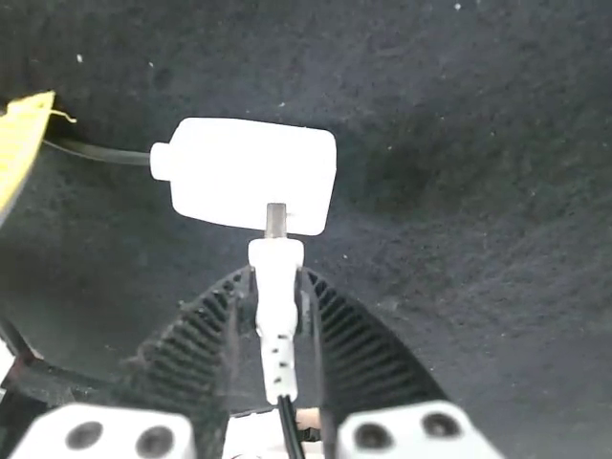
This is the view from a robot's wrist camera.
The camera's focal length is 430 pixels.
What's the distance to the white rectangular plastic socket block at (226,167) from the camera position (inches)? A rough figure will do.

It's roughly 5 in from the lens.

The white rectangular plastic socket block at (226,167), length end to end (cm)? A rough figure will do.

6 cm.

